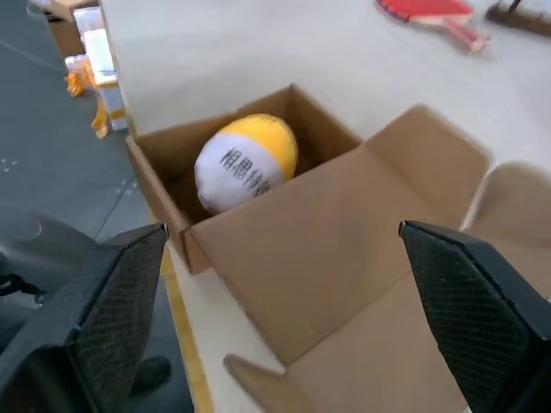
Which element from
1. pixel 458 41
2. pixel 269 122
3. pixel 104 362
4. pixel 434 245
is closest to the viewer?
pixel 104 362

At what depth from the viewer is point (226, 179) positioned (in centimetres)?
22.3

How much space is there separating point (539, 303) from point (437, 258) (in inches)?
0.91

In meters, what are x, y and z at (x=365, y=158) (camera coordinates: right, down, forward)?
(0.067, -0.031, 0.238)

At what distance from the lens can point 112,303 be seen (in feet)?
0.215

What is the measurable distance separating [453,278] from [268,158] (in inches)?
6.51

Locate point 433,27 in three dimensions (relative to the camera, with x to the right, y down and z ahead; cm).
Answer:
(25.3, -26.9, 52.0)

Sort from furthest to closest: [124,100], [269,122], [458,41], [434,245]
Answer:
[458,41] → [124,100] → [269,122] → [434,245]

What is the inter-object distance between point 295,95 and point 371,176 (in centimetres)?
10.0

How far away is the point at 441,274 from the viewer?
0.267 feet

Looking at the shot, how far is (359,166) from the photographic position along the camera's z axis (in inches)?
9.20

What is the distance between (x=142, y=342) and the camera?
0.082 metres

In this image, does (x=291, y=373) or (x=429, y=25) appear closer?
(x=291, y=373)

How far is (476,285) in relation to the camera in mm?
67

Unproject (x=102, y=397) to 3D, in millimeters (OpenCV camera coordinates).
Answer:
(-31, 37, 63)

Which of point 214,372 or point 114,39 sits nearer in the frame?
point 214,372

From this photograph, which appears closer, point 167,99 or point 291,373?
point 291,373

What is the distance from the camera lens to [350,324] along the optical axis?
17.3 cm

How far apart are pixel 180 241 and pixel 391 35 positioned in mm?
458

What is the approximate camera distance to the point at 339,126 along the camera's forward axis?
0.260 metres

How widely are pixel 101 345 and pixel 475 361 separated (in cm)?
7.4

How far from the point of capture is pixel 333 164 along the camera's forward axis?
0.759ft
